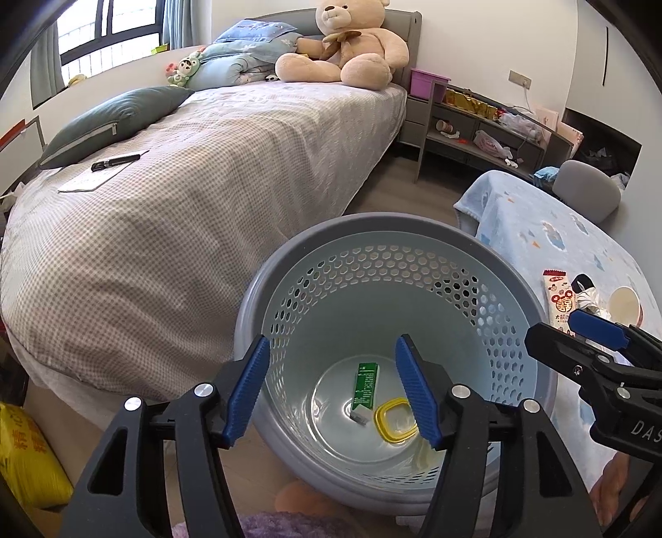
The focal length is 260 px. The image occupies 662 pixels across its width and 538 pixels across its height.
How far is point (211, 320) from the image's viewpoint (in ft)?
1.207

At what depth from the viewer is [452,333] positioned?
0.966ft

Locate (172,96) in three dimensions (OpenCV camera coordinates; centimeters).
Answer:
(-46.1, -53.5, 47.3)

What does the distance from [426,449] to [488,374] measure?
6.60 inches

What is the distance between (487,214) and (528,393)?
14.53 inches

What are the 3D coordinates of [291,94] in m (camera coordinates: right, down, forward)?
(-0.112, -0.521, 0.556)

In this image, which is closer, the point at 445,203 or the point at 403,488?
the point at 403,488

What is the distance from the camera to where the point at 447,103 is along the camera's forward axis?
1233 millimetres

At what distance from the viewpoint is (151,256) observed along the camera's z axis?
0.806 feet

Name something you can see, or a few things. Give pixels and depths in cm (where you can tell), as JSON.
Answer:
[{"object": "big teddy bear", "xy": [352, 42]}, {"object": "pen", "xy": [116, 162]}, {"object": "bed", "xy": [186, 199], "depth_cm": 27.1}]

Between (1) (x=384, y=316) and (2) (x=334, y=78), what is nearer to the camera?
(1) (x=384, y=316)

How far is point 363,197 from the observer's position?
1.133 m

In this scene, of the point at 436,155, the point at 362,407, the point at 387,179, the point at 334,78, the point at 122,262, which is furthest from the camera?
the point at 436,155

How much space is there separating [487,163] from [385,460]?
159.2 centimetres

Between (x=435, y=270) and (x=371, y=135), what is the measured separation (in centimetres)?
79.1

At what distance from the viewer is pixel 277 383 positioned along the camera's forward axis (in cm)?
19.9

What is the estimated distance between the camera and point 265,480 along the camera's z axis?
424 millimetres

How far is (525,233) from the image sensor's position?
31.0 centimetres
